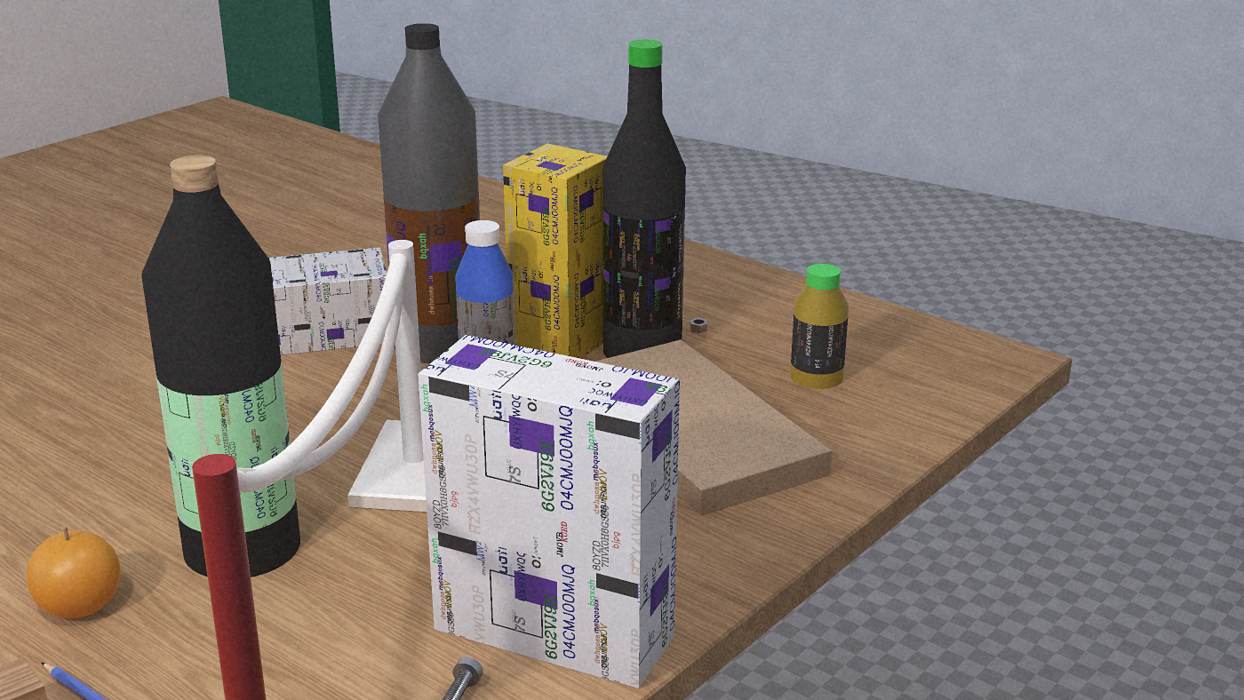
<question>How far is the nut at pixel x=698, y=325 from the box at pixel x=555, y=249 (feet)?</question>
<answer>Approximately 0.6 ft.</answer>
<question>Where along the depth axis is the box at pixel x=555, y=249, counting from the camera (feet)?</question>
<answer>Looks like 4.6 ft.</answer>
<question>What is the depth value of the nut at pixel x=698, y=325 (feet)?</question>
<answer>The camera is 5.0 ft from the nut at pixel x=698, y=325.</answer>
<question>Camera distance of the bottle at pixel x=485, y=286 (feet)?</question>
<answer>Close to 4.5 ft.</answer>
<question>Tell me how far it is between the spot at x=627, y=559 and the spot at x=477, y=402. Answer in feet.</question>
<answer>0.5 ft or so.</answer>
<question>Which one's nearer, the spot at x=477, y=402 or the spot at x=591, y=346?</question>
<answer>It looks like the spot at x=477, y=402 is nearer.</answer>
